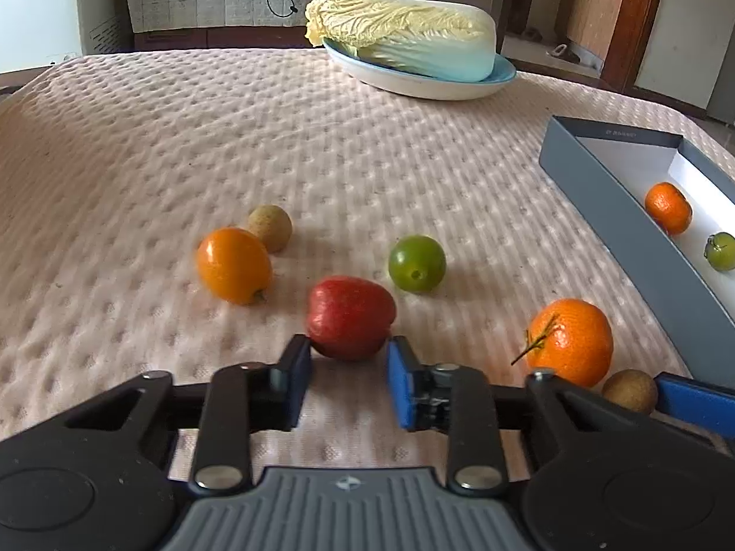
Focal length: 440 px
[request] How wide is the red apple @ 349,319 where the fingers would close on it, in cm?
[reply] about 2.9 centimetres
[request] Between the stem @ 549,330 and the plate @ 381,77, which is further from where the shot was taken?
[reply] the plate
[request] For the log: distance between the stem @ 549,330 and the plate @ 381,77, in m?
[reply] about 0.279 metres
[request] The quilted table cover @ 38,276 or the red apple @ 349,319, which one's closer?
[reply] the red apple
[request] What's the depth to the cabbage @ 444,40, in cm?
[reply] about 38.0 centimetres
